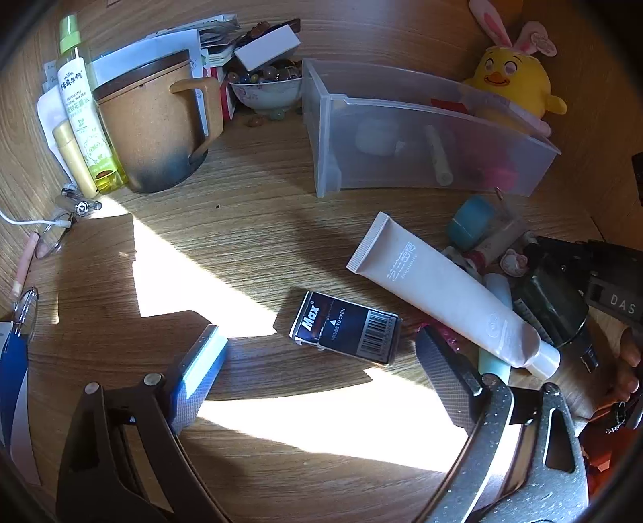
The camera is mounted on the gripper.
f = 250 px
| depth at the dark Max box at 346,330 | 11 centimeters |
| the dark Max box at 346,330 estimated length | 5 centimeters |
